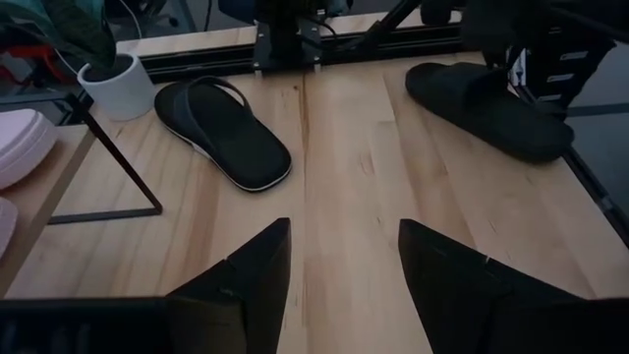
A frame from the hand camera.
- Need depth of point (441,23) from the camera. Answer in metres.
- roughly 0.384 metres
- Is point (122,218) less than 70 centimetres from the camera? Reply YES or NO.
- YES
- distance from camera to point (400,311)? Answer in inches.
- roughly 12.1 inches
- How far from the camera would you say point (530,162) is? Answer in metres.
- roughly 0.409 metres
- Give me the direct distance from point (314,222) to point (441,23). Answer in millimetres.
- roughly 287 millimetres
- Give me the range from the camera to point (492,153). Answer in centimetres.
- roughly 42.4 centimetres
